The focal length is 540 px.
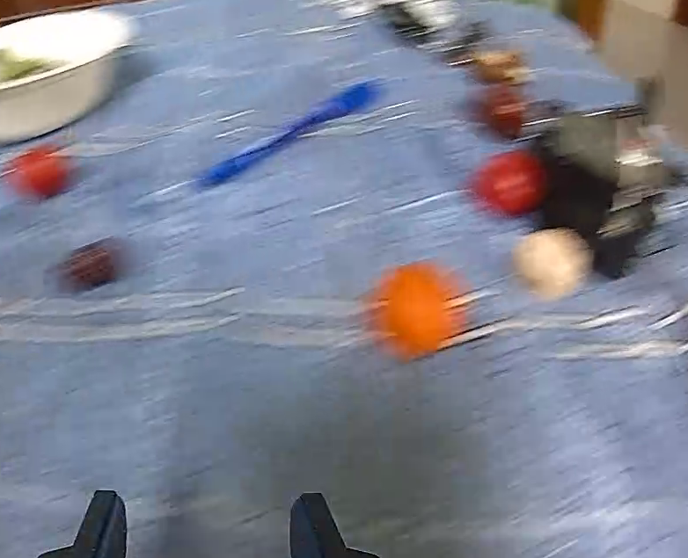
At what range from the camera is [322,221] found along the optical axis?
235mm

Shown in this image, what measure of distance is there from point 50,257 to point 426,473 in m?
0.183

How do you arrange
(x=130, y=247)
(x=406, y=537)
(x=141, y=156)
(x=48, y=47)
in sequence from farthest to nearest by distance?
1. (x=48, y=47)
2. (x=141, y=156)
3. (x=130, y=247)
4. (x=406, y=537)

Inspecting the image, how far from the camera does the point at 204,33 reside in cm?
39.1

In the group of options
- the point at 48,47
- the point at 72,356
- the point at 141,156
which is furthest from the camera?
the point at 48,47

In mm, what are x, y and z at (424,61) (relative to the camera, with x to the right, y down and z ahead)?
(63, -152, 358)

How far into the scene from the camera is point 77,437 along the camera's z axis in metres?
0.159

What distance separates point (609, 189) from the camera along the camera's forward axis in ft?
0.633

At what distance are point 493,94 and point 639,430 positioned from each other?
0.206 m

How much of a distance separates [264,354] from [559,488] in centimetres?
11.1

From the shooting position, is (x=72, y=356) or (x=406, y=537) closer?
(x=406, y=537)

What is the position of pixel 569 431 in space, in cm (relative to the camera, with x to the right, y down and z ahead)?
(7.9, 4.7, 16.8)

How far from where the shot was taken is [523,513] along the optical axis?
15.0 centimetres

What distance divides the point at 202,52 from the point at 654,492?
0.377 meters

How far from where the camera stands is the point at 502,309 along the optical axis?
0.205 m

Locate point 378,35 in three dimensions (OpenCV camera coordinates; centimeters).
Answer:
(3.5, -18.5, 38.4)

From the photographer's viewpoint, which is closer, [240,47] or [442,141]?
[442,141]

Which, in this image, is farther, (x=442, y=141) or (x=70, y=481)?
(x=442, y=141)

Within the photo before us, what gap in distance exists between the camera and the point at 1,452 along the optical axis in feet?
0.496

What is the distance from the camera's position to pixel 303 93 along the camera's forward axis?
31.9 cm

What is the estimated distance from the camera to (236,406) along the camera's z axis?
172 millimetres

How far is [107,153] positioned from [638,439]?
285mm

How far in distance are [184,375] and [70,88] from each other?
0.206m
